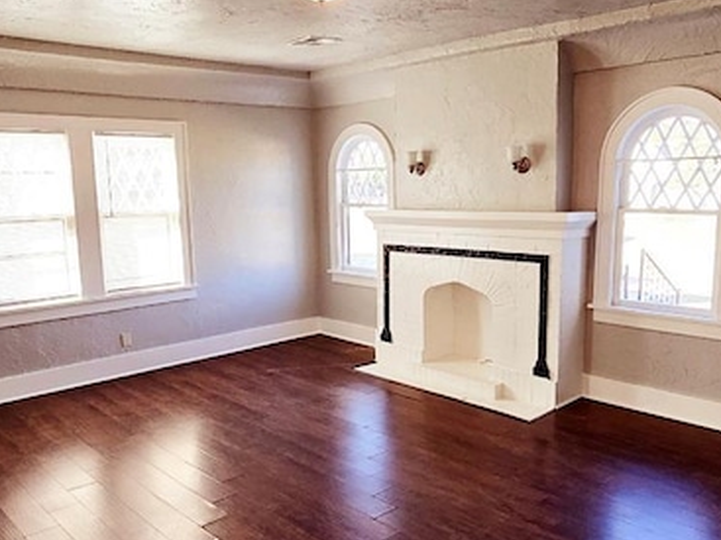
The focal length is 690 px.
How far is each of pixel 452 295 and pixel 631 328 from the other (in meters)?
1.49

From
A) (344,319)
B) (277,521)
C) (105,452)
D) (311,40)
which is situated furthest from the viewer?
(344,319)

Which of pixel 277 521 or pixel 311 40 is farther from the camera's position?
pixel 311 40

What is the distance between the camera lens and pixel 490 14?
4252mm

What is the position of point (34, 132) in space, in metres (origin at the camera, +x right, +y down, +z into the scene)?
(-2.39, -0.99, 5.17)

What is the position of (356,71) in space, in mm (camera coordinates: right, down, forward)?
(-29, -1695, 6063)

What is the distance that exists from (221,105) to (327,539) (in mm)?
4336

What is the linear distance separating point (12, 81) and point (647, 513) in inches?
192

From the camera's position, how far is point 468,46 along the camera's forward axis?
5.00m

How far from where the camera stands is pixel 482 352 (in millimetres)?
5471

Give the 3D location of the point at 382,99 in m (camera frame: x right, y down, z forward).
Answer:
(0.20, -1.50, 6.21)

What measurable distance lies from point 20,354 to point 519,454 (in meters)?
3.72

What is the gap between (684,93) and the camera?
4.20 meters

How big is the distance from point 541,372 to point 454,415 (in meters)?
0.67

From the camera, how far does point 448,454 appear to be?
3.90 meters

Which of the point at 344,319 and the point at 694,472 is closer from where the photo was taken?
the point at 694,472

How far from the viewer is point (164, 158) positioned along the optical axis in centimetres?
596

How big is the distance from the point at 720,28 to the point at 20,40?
14.4ft

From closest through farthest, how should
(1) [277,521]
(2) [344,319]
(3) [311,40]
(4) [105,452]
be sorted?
(1) [277,521] → (4) [105,452] → (3) [311,40] → (2) [344,319]

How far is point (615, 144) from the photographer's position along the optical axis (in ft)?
15.0

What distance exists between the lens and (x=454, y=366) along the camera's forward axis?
532 cm

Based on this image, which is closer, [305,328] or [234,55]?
[234,55]

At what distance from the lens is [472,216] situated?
494 cm
